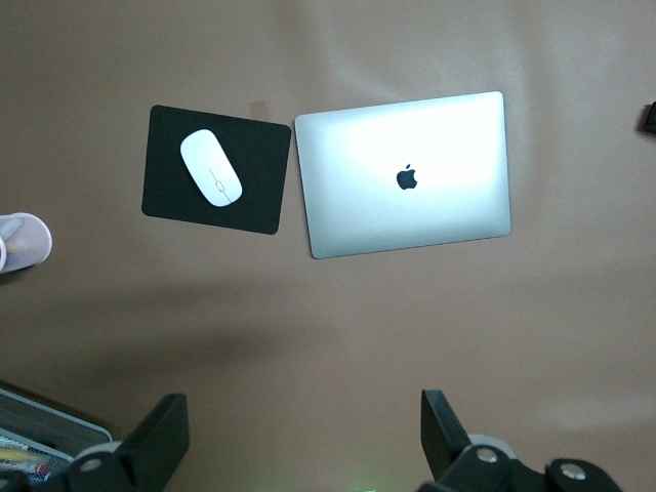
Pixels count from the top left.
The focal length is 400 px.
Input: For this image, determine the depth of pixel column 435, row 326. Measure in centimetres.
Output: roughly 62.5 cm
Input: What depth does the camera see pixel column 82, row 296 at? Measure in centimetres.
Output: roughly 61.5 cm
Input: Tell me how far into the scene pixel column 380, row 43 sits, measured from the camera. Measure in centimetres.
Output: roughly 56.2 cm
